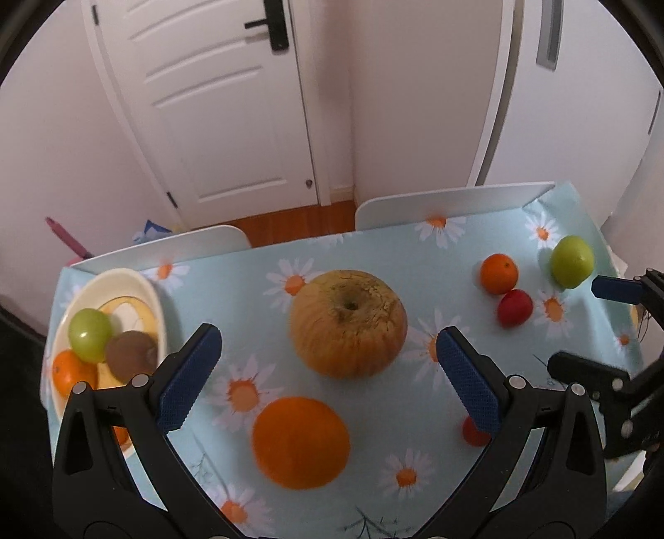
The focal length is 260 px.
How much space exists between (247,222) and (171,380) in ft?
4.363

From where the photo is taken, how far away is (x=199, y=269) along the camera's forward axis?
229mm

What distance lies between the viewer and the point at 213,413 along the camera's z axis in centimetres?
15.1

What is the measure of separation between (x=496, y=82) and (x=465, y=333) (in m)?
0.265

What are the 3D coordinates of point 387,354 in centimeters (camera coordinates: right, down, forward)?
(3.1, 5.4, 12.7)

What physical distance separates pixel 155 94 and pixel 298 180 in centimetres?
80.0

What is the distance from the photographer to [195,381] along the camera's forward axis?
77mm

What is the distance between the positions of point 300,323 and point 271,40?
3.138 feet

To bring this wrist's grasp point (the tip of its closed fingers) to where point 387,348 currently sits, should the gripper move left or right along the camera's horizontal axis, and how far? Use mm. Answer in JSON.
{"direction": "right", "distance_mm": 30}

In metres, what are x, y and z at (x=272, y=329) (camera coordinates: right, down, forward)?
(-0.046, 0.060, 0.192)

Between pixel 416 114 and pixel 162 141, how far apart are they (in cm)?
103.3

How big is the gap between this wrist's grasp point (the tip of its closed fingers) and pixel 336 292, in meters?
0.019

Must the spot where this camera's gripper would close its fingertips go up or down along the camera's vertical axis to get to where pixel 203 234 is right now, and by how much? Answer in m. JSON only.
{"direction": "up", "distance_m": 0.052}

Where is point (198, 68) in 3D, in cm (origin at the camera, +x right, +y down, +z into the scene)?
(-49.2, -69.5, 67.3)

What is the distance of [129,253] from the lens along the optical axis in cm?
21.2

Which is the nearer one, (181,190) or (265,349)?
(265,349)

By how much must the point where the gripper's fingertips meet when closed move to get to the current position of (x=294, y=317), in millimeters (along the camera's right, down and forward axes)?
(-21, 2, 13)

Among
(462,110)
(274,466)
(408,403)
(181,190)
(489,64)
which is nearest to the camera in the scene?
(274,466)

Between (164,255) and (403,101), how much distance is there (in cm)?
51.3

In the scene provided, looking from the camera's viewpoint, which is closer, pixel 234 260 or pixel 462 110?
pixel 234 260

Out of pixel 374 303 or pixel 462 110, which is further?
pixel 462 110

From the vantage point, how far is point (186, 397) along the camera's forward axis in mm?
69

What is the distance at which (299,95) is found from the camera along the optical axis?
85.9 cm

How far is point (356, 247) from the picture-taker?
23.1 centimetres

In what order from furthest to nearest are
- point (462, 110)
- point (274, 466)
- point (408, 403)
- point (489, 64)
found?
point (462, 110) → point (489, 64) → point (408, 403) → point (274, 466)

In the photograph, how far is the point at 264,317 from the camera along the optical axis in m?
0.199

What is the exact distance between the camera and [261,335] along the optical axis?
19.0 cm
